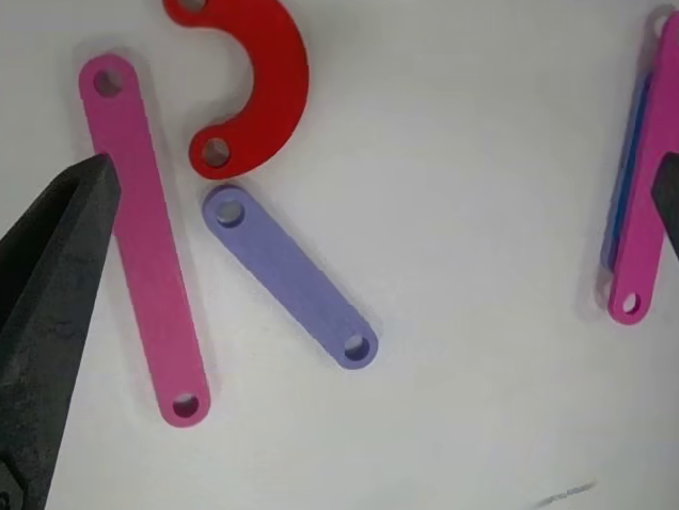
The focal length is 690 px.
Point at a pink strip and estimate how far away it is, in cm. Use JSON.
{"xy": [143, 236], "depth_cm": 22.8}
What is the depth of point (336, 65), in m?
0.244
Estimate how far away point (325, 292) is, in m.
0.252
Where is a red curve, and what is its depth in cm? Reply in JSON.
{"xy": [265, 77], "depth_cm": 23.1}
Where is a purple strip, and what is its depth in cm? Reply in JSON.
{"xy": [290, 274], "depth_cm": 24.7}
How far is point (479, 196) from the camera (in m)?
0.271
